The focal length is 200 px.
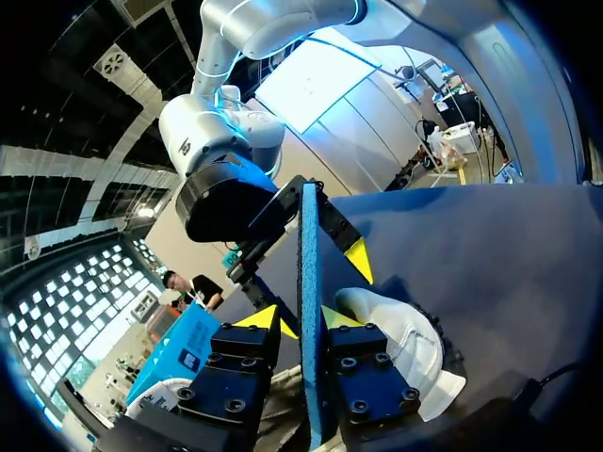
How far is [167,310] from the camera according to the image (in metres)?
2.725

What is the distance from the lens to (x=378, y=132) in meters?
2.053

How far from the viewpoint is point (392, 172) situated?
2184mm

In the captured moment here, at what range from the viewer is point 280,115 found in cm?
165.3

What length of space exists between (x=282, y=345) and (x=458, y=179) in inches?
73.85

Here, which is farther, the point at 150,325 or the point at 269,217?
the point at 150,325

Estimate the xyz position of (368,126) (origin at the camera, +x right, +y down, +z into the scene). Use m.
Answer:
(0.814, -1.228, 2.021)

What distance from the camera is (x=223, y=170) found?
135mm

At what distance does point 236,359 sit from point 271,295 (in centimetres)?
13.1

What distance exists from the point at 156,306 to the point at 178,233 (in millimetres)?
1705

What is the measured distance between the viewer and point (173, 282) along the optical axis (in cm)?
160.3

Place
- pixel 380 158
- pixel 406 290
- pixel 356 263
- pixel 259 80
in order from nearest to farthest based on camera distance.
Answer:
1. pixel 356 263
2. pixel 406 290
3. pixel 380 158
4. pixel 259 80

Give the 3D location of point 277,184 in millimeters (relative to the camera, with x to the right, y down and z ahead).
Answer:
(-231, -483, 2017)

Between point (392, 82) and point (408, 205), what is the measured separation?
9.004 feet

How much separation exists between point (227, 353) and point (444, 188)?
37.2 centimetres

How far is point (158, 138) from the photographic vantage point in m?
4.551

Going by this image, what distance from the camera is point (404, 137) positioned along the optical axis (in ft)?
6.939

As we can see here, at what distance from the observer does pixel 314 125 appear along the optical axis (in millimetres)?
1915

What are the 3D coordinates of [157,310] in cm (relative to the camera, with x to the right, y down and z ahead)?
(-247.9, 139.0, 262.2)

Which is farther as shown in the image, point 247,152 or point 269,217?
point 247,152

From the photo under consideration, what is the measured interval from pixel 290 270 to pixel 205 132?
44.6cm

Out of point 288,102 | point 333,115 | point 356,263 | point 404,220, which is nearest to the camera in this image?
point 356,263
